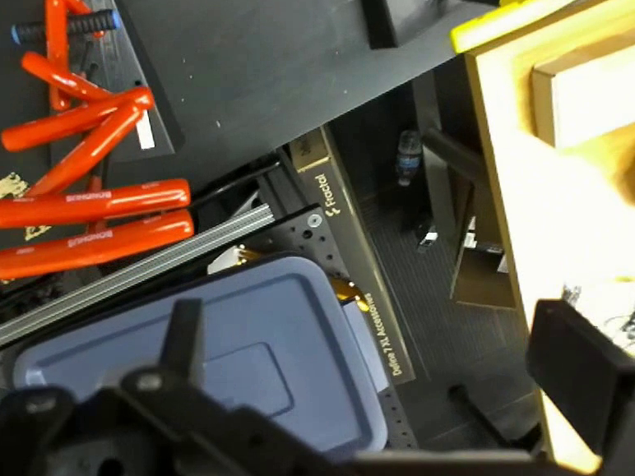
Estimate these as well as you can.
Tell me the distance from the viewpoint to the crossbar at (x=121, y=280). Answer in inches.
~25.6 in
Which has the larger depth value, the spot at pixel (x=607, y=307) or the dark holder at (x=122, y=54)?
The spot at pixel (x=607, y=307)
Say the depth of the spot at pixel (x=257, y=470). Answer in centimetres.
~8.4 cm
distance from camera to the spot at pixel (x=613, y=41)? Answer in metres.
~0.697 m
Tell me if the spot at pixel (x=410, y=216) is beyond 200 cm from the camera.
No
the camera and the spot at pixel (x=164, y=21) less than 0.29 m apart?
No
